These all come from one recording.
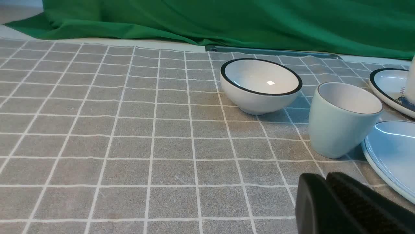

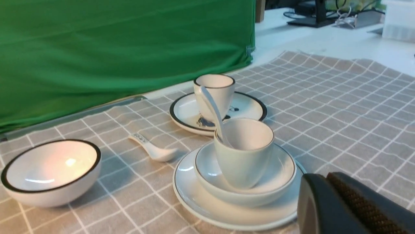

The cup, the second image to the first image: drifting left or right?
right

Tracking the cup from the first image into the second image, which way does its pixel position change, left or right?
left

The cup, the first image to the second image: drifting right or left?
left

